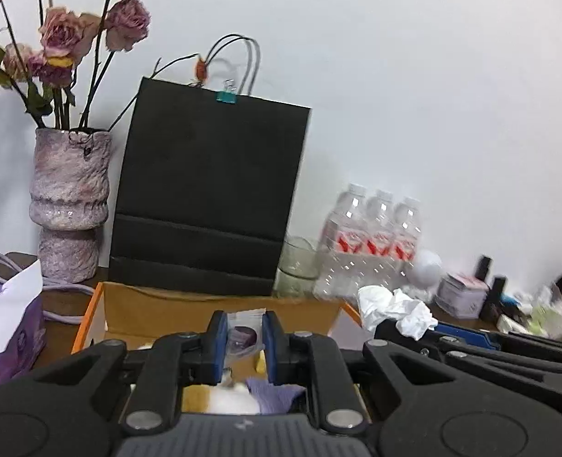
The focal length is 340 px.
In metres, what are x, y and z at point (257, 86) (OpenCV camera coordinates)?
(-0.037, -0.243, 0.553)

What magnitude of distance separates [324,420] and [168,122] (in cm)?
45.8

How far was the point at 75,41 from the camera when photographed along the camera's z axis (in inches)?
11.70

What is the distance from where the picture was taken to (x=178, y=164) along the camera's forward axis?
45.9cm

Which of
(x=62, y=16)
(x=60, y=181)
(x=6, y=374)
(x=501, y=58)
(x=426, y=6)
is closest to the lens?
(x=6, y=374)

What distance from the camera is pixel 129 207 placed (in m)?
0.45

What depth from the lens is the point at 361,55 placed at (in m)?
0.57

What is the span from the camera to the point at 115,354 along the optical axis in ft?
0.27

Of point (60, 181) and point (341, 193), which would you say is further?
point (341, 193)

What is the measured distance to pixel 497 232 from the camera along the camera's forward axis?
75.8 cm

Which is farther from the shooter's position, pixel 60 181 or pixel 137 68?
pixel 137 68

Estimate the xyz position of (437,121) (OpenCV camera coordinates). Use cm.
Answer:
(33.2, -22.1, 64.2)

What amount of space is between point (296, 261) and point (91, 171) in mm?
375

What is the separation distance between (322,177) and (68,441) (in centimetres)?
60.5

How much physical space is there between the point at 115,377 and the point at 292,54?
1.934 feet

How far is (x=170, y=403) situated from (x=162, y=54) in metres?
0.57

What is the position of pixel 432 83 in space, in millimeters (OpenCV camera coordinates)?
(320, -297, 617)

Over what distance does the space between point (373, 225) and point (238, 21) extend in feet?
1.44

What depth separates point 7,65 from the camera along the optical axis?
332 millimetres

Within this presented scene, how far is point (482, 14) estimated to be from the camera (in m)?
0.60

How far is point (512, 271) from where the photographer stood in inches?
31.98

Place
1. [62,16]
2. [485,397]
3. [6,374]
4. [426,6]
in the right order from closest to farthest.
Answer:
[485,397] < [6,374] < [62,16] < [426,6]

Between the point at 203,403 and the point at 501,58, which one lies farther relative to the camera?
the point at 501,58
